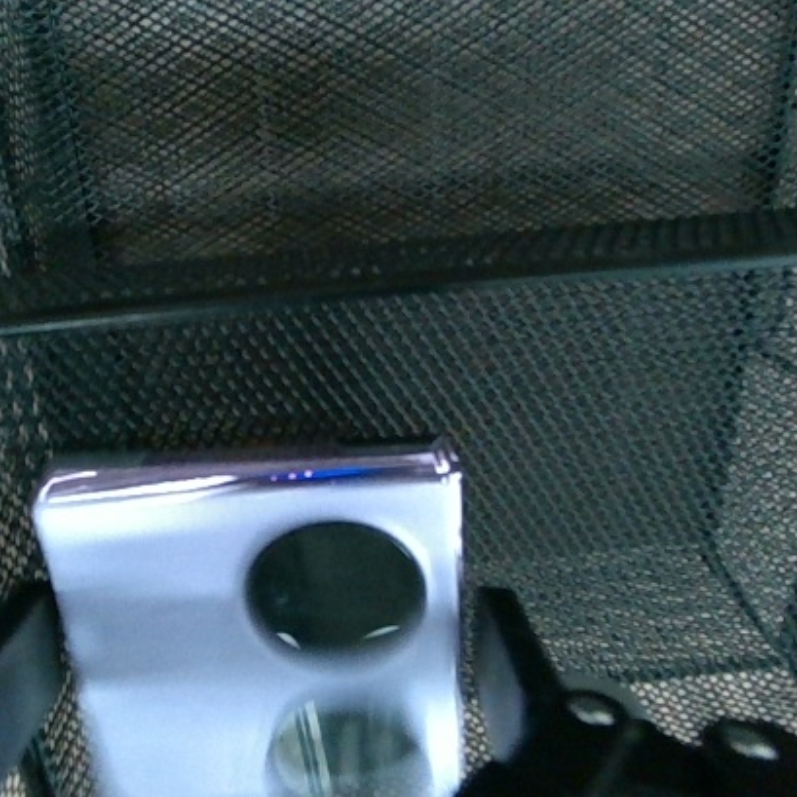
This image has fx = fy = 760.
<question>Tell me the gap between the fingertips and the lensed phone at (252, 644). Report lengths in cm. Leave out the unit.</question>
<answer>2.7</answer>
